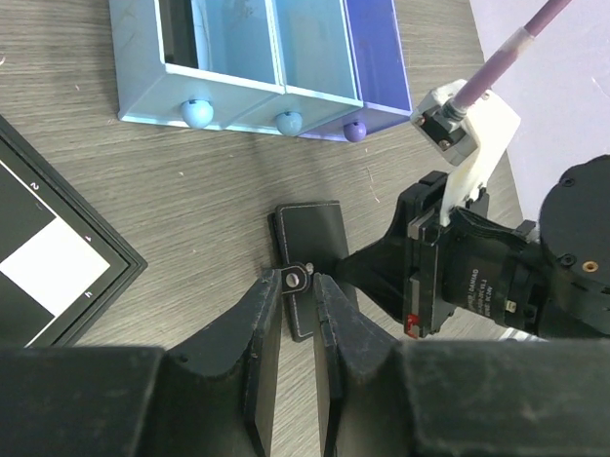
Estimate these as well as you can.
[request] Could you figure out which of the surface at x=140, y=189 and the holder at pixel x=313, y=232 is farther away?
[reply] The holder at pixel x=313, y=232
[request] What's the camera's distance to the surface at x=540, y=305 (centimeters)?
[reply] 22.4 centimeters
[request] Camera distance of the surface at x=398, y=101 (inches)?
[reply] 14.2 inches
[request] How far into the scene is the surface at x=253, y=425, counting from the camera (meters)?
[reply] 0.074 meters
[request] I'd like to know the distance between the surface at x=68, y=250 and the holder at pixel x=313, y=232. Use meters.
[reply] 0.180 meters
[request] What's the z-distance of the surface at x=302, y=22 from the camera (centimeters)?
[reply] 34.0 centimeters
